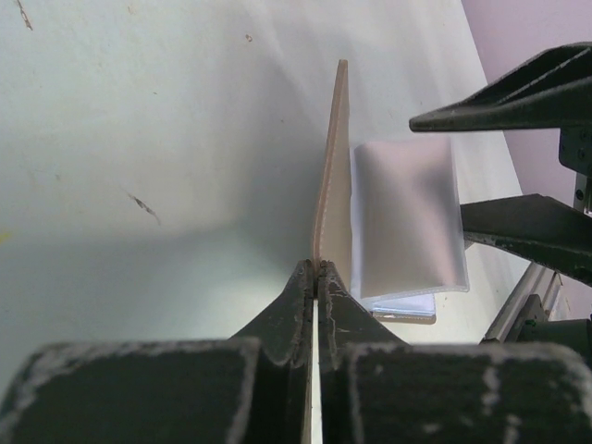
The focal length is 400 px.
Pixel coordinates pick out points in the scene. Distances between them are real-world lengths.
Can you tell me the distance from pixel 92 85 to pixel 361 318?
0.406 ft

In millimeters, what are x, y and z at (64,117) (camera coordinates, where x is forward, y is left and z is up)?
(135, 76, 34)

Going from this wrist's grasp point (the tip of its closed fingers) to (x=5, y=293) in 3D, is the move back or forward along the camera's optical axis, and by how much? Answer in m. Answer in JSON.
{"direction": "back", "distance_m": 0.037}

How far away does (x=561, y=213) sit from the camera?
18.4cm

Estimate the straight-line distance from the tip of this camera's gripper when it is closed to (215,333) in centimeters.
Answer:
4.6

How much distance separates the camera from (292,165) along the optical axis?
0.700ft

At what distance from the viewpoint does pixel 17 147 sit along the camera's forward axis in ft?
0.40

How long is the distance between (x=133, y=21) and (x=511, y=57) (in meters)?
0.65

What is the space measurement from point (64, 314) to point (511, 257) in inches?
19.25

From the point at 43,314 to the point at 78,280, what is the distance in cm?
1.3

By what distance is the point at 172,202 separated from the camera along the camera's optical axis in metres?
0.15

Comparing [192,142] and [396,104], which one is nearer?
[192,142]

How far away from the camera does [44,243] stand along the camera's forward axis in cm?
12.2

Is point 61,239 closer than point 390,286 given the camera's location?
Yes

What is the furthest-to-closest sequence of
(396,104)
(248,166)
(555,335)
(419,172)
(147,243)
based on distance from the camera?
(555,335)
(396,104)
(419,172)
(248,166)
(147,243)

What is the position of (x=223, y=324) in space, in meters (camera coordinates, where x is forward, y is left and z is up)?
(0.158, 0.028, -0.040)

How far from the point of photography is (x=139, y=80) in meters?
0.16

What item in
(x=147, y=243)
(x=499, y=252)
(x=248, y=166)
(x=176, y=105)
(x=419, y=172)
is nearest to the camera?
(x=147, y=243)

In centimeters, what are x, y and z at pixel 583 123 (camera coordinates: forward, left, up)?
(14.0, -10.6, 3.7)

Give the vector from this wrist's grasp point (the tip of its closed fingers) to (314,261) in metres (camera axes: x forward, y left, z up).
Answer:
(-0.006, 0.001, 0.004)

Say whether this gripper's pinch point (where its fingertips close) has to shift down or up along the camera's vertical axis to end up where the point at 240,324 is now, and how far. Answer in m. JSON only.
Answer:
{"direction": "down", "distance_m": 0.024}

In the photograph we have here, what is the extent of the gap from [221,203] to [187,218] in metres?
0.02

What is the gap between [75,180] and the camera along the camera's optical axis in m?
0.13

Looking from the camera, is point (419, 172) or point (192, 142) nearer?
point (192, 142)

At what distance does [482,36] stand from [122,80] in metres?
0.67

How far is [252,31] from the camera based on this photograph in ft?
0.71

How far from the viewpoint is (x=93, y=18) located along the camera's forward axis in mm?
151
